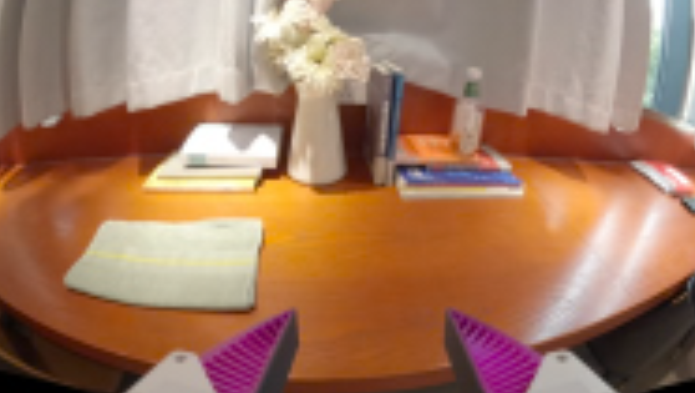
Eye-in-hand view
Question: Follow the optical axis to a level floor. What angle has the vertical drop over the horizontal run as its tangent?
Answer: 31 deg

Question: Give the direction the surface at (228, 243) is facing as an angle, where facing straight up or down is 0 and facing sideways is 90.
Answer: 2 deg

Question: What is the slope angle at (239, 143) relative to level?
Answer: 8 deg

